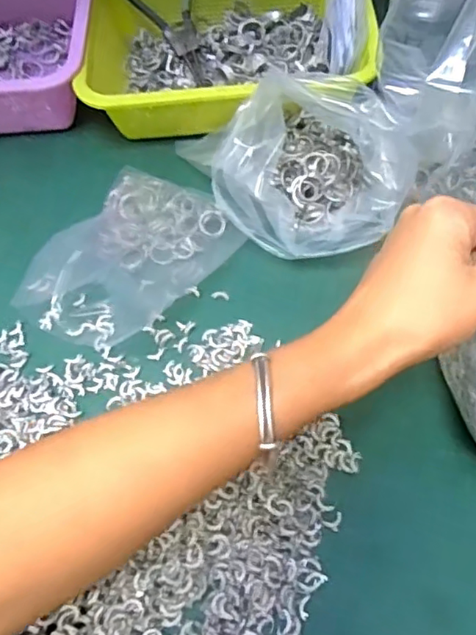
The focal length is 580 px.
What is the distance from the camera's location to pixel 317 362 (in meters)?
0.26

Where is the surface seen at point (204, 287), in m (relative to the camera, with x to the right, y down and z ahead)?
(-0.027, -0.024, 0.477)

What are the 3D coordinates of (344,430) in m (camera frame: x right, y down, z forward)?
(0.076, 0.080, 0.411)

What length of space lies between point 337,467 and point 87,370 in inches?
7.92

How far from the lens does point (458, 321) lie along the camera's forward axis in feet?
0.84

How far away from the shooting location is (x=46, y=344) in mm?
465

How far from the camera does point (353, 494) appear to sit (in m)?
0.39

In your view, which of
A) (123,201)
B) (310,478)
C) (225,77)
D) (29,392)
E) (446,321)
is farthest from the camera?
(225,77)

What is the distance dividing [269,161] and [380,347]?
0.684ft

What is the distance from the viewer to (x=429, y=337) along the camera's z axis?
25.6 cm

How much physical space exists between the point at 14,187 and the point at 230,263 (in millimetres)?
236

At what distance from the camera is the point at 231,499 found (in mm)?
384

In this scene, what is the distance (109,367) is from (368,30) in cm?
36.4

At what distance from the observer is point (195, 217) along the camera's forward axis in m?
0.50

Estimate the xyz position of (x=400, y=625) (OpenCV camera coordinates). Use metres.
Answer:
(0.100, 0.189, 0.352)

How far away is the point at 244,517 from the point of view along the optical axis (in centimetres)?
37.9

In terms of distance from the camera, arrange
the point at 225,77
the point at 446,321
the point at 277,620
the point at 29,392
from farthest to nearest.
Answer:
the point at 225,77 → the point at 29,392 → the point at 277,620 → the point at 446,321

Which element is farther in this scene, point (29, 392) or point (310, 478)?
point (29, 392)

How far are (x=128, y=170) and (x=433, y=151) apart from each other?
0.27 meters

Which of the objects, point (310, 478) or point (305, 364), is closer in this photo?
point (305, 364)

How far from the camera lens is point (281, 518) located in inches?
14.87

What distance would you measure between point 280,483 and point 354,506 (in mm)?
52

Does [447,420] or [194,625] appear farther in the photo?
[447,420]
